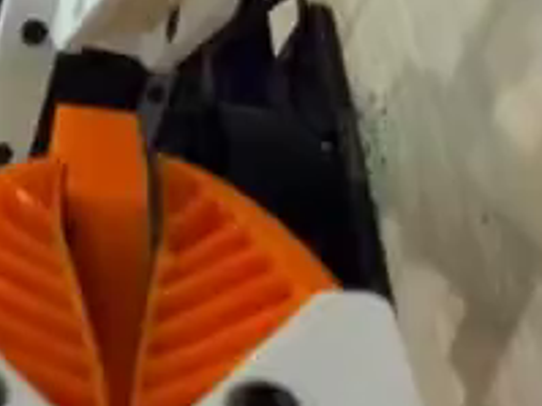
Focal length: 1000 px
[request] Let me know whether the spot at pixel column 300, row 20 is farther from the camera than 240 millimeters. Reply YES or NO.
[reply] YES
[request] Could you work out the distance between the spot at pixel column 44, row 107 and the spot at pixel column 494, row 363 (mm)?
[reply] approximately 189 millimeters
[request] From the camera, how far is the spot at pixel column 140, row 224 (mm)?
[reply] approximately 177 millimeters
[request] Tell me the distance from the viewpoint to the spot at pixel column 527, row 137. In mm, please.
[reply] approximately 371 millimeters
